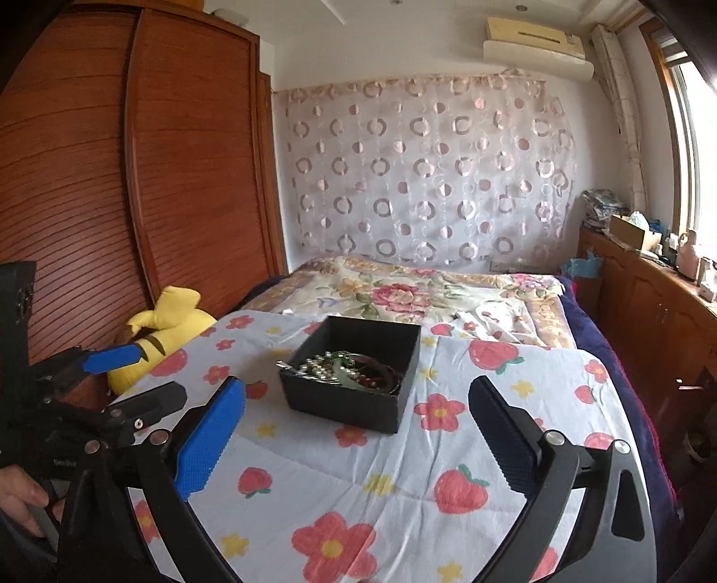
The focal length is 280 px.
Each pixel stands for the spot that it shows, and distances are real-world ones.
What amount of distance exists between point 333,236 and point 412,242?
2.149 ft

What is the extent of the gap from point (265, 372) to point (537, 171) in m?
2.103

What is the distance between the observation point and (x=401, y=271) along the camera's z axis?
4.679 ft

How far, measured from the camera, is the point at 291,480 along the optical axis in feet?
0.687

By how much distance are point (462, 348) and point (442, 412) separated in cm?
12.7

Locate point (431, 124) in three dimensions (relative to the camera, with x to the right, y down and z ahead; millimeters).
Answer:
(535, -1281, 1643)

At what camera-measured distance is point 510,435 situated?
0.226ft

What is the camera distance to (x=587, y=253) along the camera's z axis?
1.434 m

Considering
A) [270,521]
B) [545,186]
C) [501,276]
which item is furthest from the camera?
[545,186]

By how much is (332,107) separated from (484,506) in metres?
2.366

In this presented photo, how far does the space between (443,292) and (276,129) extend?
1.963 m

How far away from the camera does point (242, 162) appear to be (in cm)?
108.9

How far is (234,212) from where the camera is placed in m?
1.103

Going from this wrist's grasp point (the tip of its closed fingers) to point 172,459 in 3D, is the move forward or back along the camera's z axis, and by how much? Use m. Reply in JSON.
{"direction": "back", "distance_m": 0.071}

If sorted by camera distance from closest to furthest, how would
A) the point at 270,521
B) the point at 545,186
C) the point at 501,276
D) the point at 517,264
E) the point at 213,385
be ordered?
the point at 270,521, the point at 213,385, the point at 501,276, the point at 545,186, the point at 517,264

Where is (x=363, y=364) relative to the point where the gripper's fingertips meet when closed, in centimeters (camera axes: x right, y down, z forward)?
(0.6, 4.0, 20.5)

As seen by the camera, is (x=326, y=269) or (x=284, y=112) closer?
(x=326, y=269)

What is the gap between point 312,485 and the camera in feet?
0.677

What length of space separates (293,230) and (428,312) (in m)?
1.700

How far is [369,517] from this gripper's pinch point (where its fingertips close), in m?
0.145

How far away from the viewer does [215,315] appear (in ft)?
3.474

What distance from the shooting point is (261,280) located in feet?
4.441

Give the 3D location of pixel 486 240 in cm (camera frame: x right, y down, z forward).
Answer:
(97.6, -46.7, 188.8)

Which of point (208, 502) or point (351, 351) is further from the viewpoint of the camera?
point (351, 351)

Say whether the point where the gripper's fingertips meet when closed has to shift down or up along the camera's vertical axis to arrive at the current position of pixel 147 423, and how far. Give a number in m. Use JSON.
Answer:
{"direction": "down", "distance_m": 0.028}

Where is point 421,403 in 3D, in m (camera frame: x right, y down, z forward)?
(0.072, 0.114, 0.290)

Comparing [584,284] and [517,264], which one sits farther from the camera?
[517,264]
